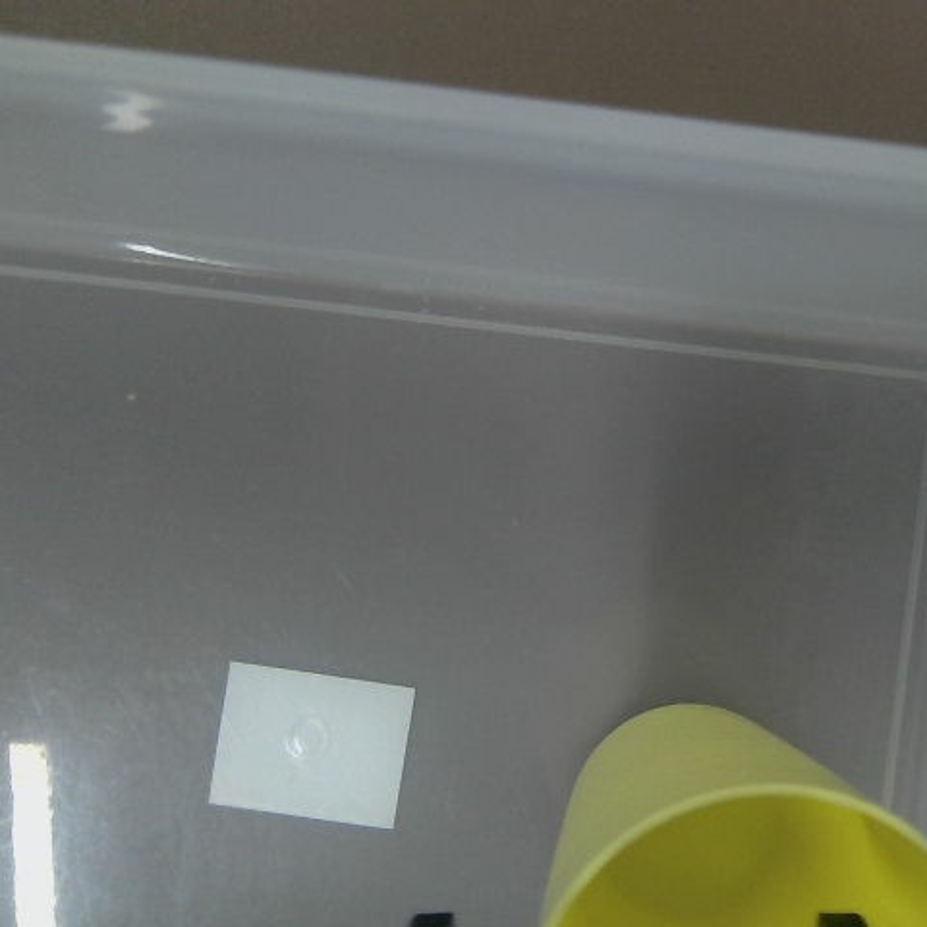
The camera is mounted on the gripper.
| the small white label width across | 4.5 cm |
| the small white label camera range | 21.8 cm |
